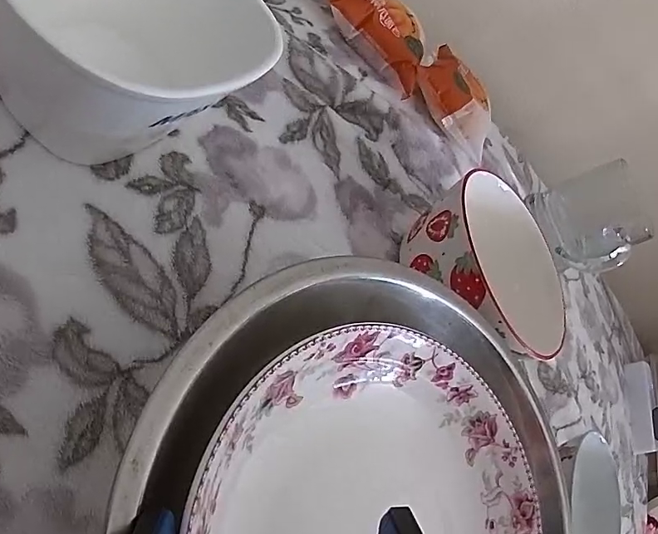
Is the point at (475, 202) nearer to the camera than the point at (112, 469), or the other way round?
the point at (112, 469)

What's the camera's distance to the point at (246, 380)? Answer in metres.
0.141 metres

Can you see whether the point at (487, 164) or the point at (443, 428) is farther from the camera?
the point at (487, 164)

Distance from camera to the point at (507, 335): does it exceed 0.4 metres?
no

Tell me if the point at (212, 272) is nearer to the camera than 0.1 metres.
no

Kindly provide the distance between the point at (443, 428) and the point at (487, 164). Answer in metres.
0.311 metres

